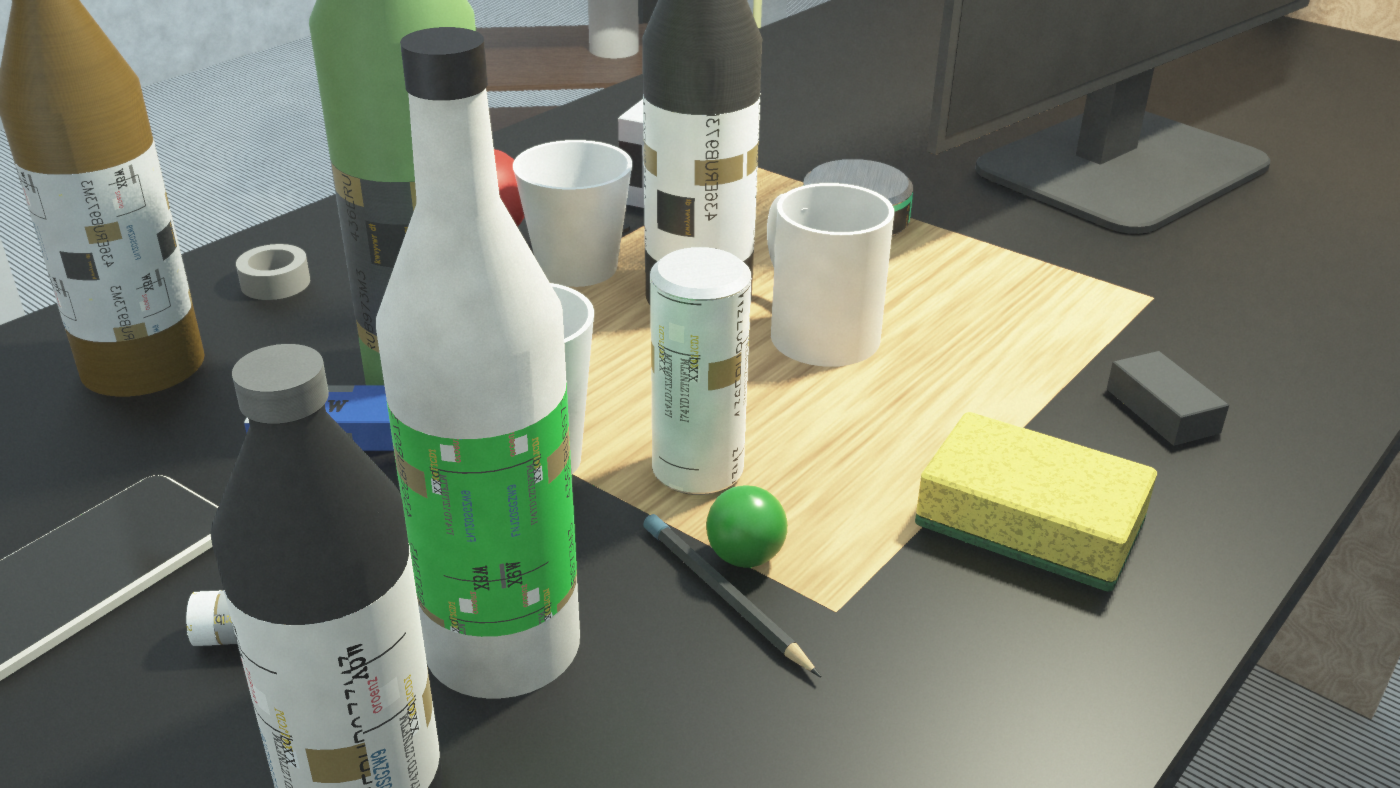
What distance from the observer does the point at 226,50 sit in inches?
151.31

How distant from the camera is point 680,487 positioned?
2.392 feet

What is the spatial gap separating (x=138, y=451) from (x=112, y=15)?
3228 millimetres

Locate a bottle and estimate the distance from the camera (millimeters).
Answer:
[322,590], 457 millimeters

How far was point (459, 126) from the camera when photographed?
0.474m

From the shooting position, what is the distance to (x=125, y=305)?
777 mm

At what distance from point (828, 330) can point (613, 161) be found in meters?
0.219

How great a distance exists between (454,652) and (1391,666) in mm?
1553

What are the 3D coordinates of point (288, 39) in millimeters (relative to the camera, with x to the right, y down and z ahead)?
(-1268, -1092, 3997)

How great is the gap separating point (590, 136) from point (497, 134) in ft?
0.273

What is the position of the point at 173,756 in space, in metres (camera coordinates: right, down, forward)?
(-0.234, 0.161, 0.577)

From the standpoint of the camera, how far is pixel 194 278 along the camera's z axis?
3.069 ft

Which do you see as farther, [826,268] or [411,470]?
[826,268]

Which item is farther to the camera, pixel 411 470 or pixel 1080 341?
pixel 1080 341

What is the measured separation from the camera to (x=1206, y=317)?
2.977 ft

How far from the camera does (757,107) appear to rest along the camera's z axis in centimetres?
83.3

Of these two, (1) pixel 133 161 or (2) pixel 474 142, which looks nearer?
(2) pixel 474 142

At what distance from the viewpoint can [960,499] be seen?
2.264 ft
